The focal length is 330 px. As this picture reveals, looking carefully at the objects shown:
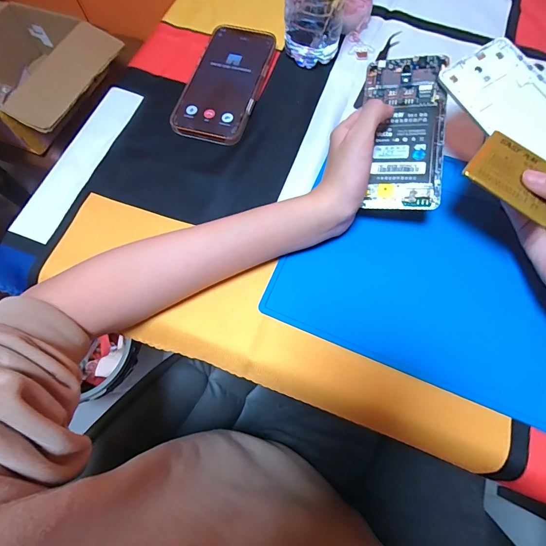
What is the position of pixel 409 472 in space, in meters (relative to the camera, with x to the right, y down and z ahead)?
(0.175, 0.256, 0.424)

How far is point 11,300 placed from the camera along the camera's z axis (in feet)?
0.811

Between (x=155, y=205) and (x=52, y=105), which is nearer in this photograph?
(x=155, y=205)

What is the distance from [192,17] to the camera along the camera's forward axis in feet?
1.442

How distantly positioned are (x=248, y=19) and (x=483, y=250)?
1.389ft

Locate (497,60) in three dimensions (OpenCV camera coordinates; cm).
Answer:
(19.5, -18.4, 28.7)

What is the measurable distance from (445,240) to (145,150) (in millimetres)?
330

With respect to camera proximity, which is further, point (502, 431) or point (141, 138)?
point (141, 138)

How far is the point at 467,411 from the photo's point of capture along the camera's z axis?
0.260 m

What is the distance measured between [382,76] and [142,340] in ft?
1.084

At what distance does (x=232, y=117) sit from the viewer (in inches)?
14.37

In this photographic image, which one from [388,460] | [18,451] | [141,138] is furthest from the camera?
[388,460]

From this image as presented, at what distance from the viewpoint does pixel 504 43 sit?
0.289m

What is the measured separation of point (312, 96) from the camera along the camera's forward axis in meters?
0.383

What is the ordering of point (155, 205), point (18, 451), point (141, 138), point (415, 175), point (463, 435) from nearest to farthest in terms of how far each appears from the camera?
point (18, 451)
point (463, 435)
point (415, 175)
point (155, 205)
point (141, 138)

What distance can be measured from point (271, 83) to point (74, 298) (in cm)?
32.4

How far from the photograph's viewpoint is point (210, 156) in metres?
0.363

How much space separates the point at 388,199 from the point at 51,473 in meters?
0.310

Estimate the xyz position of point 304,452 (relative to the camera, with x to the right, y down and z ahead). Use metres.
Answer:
(0.044, 0.249, 0.458)

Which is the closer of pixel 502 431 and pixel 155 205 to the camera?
pixel 502 431

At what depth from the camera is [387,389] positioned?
0.271m

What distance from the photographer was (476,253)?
12.33 inches

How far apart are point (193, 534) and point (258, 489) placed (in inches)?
3.58
